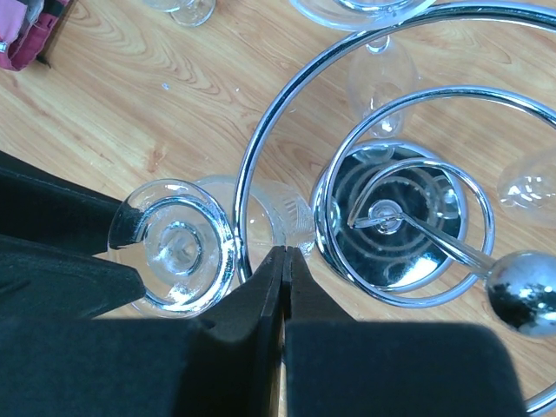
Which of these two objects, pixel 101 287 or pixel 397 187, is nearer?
pixel 101 287

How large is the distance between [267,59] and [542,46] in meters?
0.257

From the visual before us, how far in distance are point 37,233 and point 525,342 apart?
0.380 m

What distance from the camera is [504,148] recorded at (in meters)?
0.327

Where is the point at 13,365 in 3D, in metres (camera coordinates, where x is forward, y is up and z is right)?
(0.033, -0.013, -0.022)

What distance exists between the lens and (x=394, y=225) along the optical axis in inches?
13.76

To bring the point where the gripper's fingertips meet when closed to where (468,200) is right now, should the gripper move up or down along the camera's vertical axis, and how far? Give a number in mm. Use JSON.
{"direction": "up", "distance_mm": 26}

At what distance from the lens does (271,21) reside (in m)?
0.382

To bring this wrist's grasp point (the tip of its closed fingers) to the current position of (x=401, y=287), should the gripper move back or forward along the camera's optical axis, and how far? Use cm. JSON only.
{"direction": "forward", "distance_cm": 19.6}

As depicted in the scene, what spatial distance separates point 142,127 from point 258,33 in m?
0.162

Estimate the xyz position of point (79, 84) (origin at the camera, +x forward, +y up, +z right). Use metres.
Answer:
(0.440, 0.142, -0.227)

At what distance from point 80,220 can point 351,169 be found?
25.2 cm

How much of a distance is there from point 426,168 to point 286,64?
17.4 centimetres

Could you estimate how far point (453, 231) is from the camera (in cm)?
33.0

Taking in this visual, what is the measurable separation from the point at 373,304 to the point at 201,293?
0.836ft

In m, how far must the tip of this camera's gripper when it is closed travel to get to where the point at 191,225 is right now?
0.039

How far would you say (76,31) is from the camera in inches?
17.36

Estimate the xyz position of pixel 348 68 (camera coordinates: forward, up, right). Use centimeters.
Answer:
(36.1, 13.7, 7.0)

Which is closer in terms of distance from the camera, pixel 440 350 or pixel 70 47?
pixel 440 350

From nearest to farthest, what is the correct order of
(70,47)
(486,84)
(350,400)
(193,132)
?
1. (350,400)
2. (486,84)
3. (193,132)
4. (70,47)

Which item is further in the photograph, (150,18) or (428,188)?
(150,18)

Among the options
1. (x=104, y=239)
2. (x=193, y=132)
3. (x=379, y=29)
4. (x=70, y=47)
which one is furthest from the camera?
(x=70, y=47)

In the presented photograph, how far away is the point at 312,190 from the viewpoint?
370 millimetres

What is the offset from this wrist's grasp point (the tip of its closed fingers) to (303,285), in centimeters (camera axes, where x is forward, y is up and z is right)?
(-4.8, -0.2, 0.3)

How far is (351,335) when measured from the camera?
0.107 feet

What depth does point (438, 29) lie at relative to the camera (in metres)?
0.340

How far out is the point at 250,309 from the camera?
85 millimetres
